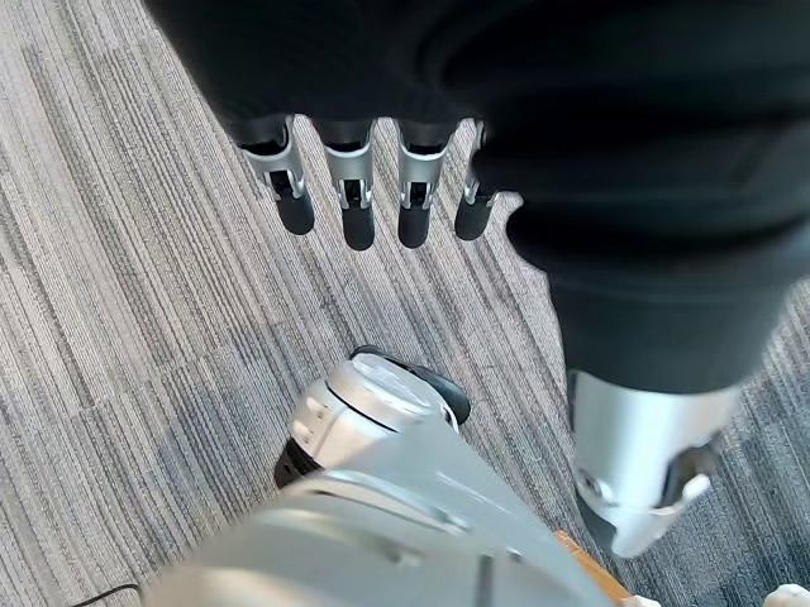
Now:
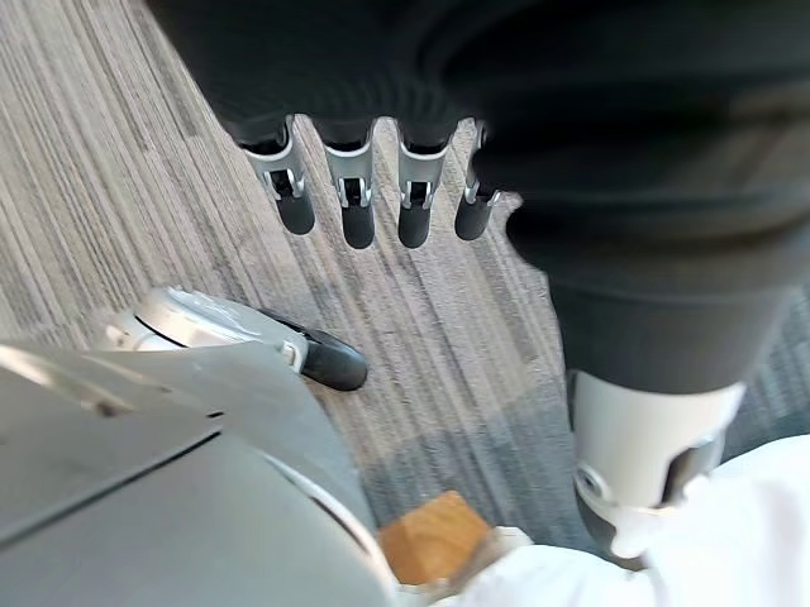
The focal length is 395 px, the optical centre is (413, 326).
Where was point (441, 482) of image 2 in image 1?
[548, 521]
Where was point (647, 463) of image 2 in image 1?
on the gripper
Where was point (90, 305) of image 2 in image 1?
[216, 343]
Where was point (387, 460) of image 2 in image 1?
hidden
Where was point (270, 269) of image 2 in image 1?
[373, 306]
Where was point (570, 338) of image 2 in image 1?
on the gripper
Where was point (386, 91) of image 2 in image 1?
on the gripper
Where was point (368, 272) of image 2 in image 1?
[467, 306]
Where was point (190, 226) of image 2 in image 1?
[301, 267]
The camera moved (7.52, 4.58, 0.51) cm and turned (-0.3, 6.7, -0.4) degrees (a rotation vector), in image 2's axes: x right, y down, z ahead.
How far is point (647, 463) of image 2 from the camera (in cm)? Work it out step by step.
In image 1: it moves with the camera, so can't triangulate
Depth: about 7.9 cm
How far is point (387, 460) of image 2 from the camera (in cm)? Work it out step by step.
In image 1: hidden, so can't triangulate
Depth: about 54.4 cm
